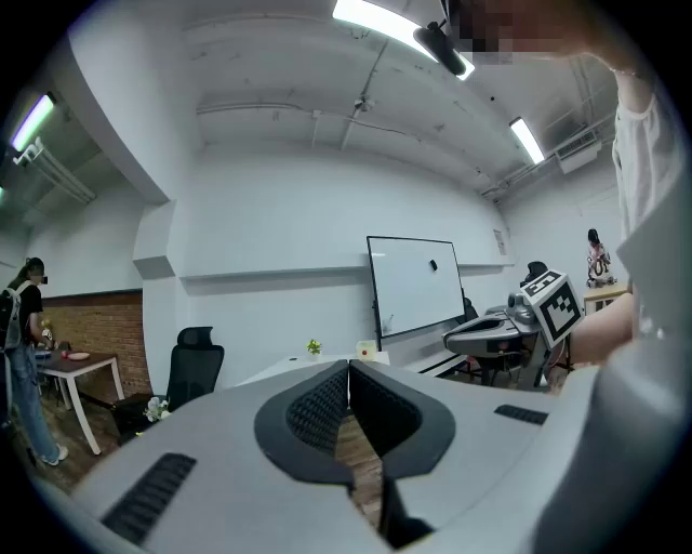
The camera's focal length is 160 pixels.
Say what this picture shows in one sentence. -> It shows a fisheye view from a gripper's camera of a white-walled indoor workspace with furniture, equipment and people.
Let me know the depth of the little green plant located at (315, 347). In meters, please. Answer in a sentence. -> From where the picture was taken, the little green plant located at (315, 347) is about 1.09 m away.
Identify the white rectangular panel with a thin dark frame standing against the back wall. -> It is a whiteboard.
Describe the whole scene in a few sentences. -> A wide fisheye view looks past a grey and black gripper into a white-walled room with ceiling lights and exposed pipes. A board on a stand, a black office chair and a few tables are spread around the room. One person stands by a table on the left, another is in the far right background, and someone's arm is close to the camera on the right.
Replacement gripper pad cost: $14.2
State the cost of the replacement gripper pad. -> $14.2
